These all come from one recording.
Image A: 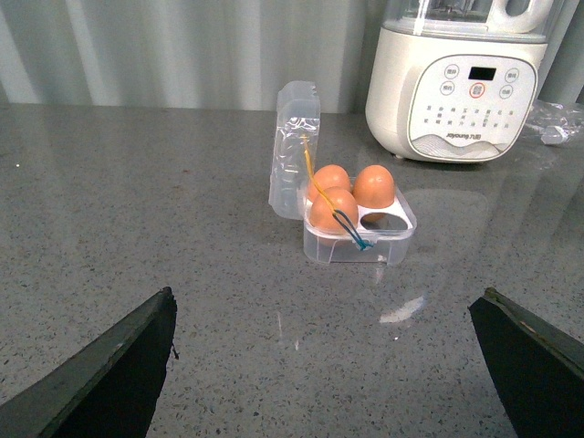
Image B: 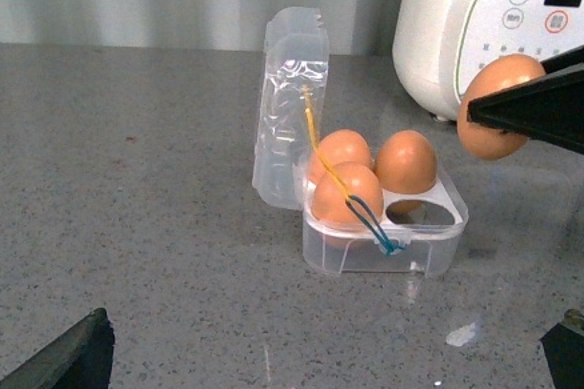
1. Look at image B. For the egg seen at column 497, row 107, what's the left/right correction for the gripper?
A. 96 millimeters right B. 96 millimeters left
A. 96 millimeters right
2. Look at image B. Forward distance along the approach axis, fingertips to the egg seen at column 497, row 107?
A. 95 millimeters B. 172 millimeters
B. 172 millimeters
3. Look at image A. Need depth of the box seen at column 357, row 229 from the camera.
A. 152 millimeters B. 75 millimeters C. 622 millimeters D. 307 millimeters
D. 307 millimeters
